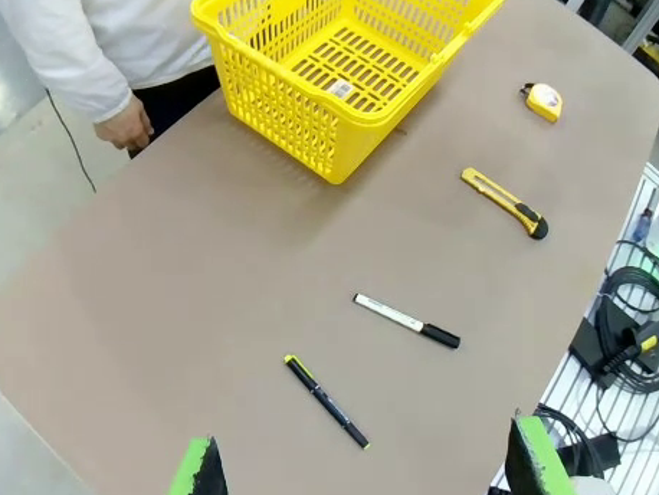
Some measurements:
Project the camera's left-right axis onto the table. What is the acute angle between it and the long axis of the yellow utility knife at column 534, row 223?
About 41°
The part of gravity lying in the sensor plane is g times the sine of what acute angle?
About 26°
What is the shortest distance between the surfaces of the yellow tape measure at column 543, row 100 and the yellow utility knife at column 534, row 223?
About 18.0 centimetres
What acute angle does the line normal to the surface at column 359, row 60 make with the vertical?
About 0°
